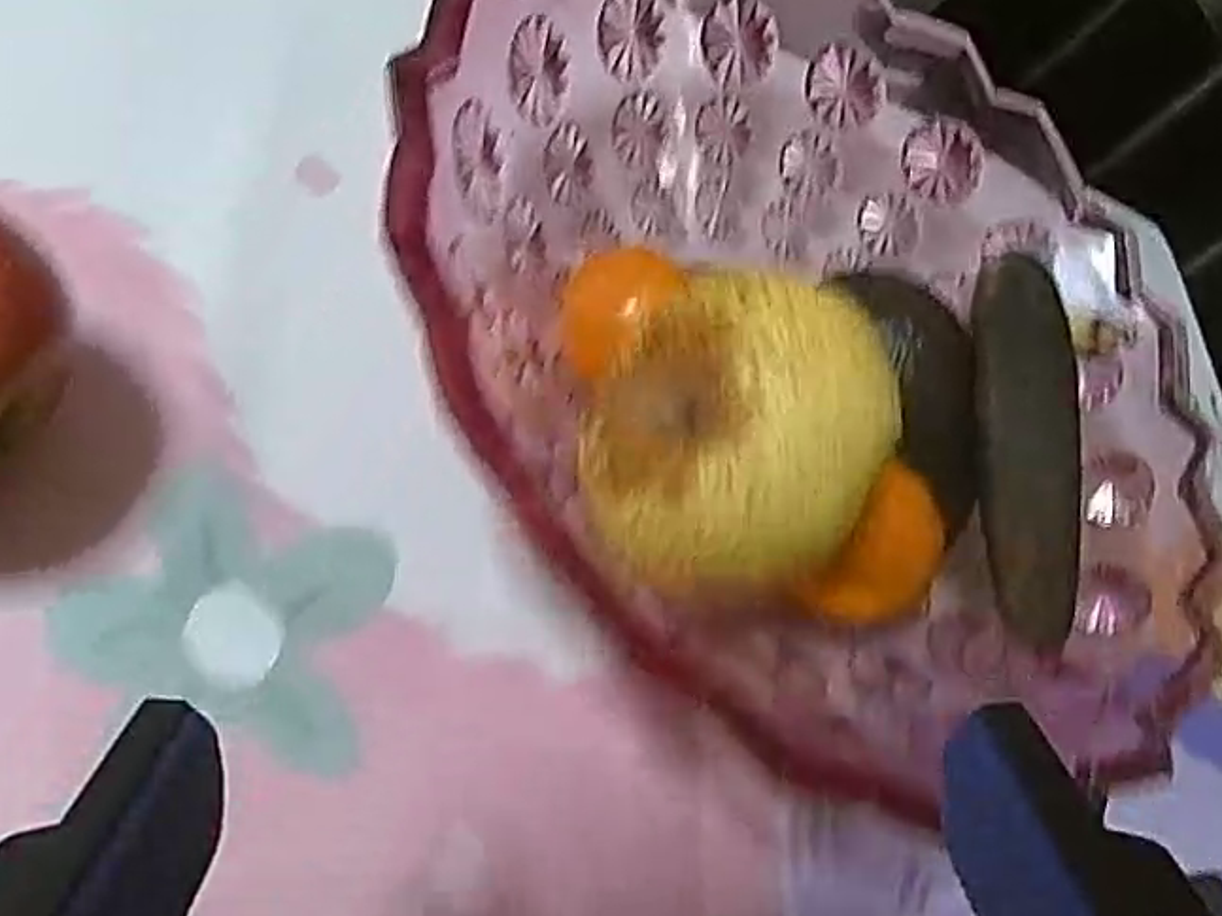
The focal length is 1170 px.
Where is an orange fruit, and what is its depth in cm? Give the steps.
Pixel: (599, 303)
Opposite edges: (565, 354), (650, 250)
Size in the image = √((650 − 565)² + (354 − 250)²) = 134 px
Actual size ≈ 3.4 cm
Distance from the camera = focal length × actual size ÷ size in the image = 1170 × 3.4 ÷ 134 = 29.7 cm
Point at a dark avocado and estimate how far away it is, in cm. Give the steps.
Pixel: (926, 344)
Opposite edges: (885, 272), (974, 496)
Size in the image = √((974 − 885)² + (496 − 272)²) = 241 px
Actual size ≈ 6.7 cm
Distance from the camera = focal length × actual size ÷ size in the image = 1170 × 6.7 ÷ 241 = 32.5 cm
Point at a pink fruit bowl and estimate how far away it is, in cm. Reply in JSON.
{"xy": [652, 80], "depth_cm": 34.2}
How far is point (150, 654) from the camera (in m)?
0.231
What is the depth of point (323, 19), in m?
0.338
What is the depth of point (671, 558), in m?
0.233
